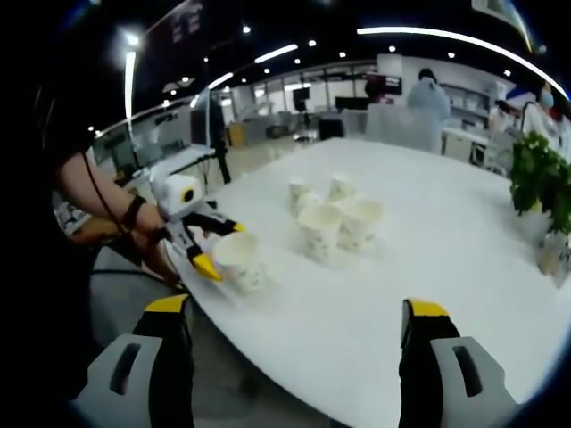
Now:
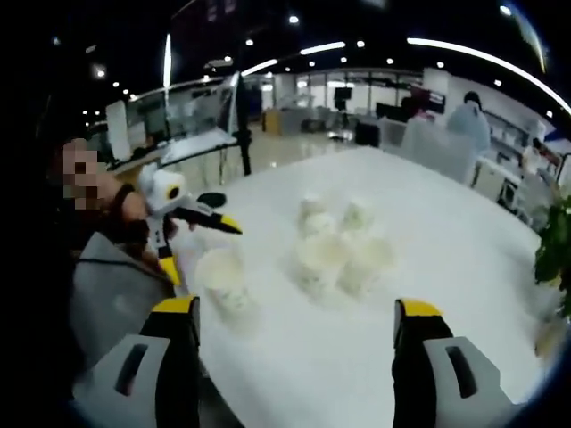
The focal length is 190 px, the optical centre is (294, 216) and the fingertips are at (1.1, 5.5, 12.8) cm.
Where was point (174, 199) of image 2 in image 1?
[189, 202]
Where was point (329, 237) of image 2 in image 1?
[321, 205]
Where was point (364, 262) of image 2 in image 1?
[356, 218]
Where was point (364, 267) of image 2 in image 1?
[357, 221]
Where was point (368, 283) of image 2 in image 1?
[364, 240]
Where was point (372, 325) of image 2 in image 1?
[376, 274]
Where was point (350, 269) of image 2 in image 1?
[345, 231]
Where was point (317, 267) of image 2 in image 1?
[318, 226]
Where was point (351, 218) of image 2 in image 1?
[336, 192]
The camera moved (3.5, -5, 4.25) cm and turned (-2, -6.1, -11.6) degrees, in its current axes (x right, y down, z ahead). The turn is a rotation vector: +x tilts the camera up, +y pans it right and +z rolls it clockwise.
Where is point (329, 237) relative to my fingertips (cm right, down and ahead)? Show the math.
Match in image 1: (321, 205)
Lens distortion: small
Without the rotation = (321, 205) rotated by (2, 6.1, 11.6) degrees = (344, 206)
Disparity in y = 206 - 237 = -31 px
Pixels from centre = 206 - 216 = -10 px
Depth = (focal length × move down - pixels from centre × move ahead) / disparity = (190 × (-5) - (-10) × 4.25) / (-31) = (-950 - (-42.5)) / (-31) = -907.5 / (-31) = 29.3 cm
Right of the camera = (x - centre x) × depth / focal length = (329 - 294) × 29.3 / 190 = 5.4 cm
Down from the camera = (y - centre y) × depth / focal length = (237 - 216) × 29.3 / 190 = 3.2 cm
Offset = (right, down, depth) - fingertips = (5.4, 3.2, 29.3) - (1.1, 5.5, 12.8) = (4.3, -2.3, 16.5) cm
If I closed now, would that point be between the fingertips? no
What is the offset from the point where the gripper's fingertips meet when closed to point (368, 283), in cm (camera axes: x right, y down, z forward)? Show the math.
Match in image 1: (364, 240)
Lens distortion: too large to triangulate
Estimated depth ≈ 25.9 cm
Right of the camera ≈ 11.2 cm
Down from the camera ≈ 10.0 cm
Offset = (right, down, depth) - fingertips = (11.2, 10.0, 25.9) - (1.1, 5.5, 12.8) = (10.1, 4.5, 13.1) cm
If I closed now, would that point be between the fingertips? no
